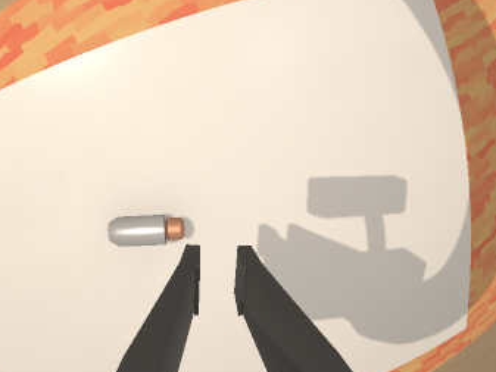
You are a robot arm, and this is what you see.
what move, relative to the hand itself, reaches pixel (477, 59)
10.1 in right, 4.7 in up and 5.0 in forward
What left-right shift would put the TCP in line with pixel (89, 324)?
4.2 in left
So is the plug at pixel (144, 230) left of the fingers, or right of them?
left
What forward advance puts the fingertips level with the plug at pixel (144, 230)?
3.8 in
how far sideways is pixel (117, 194) from the tool tip
2.8 in left
Would moving the gripper 3 in in its pointing direction leave it still before pixel (117, 194)?
yep
According to the camera on the gripper, do we move up or down to point at pixel (89, 324)?
down
